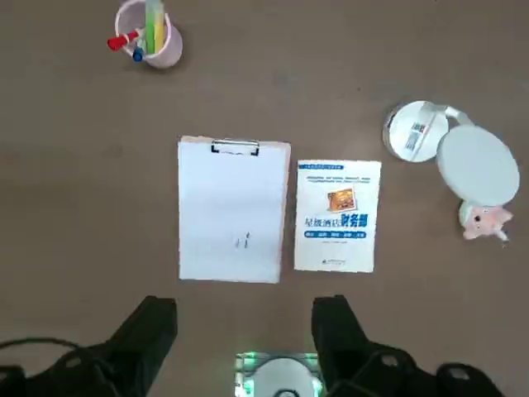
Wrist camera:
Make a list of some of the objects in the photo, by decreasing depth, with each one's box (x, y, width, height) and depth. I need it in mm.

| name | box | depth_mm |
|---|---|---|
| white device with green lights | [235, 352, 87, 45] | 748 |
| clipboard with white paper | [178, 136, 112, 147] | 665 |
| white pen cup | [115, 0, 68, 69] | 526 |
| yellow highlighter | [154, 2, 11, 51] | 509 |
| green highlighter | [145, 0, 10, 54] | 507 |
| blue marker | [132, 38, 13, 24] | 490 |
| red marker | [107, 29, 37, 22] | 487 |

